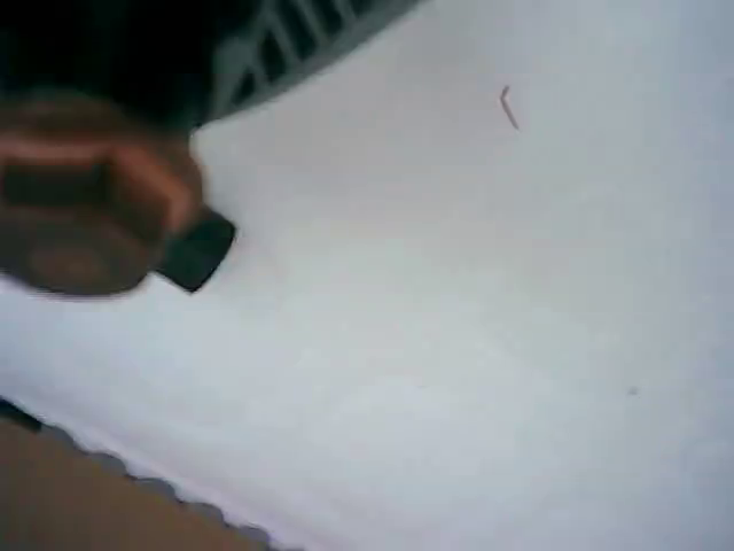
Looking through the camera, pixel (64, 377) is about 22 cm away.
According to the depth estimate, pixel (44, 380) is 22 cm from the camera.
